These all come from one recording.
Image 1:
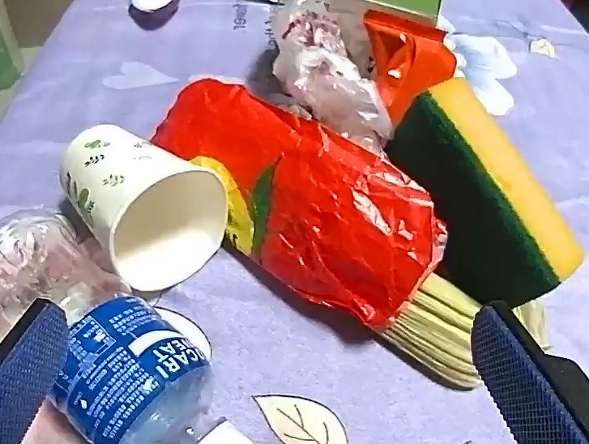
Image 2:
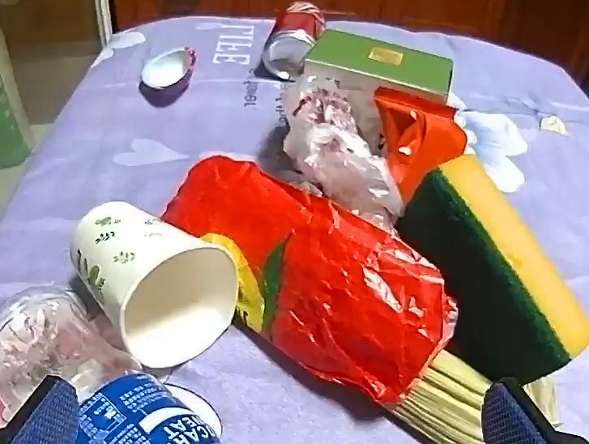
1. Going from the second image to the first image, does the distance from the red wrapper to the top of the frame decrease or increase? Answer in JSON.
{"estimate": "decrease"}
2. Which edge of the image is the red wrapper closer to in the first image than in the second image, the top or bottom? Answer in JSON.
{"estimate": "top"}
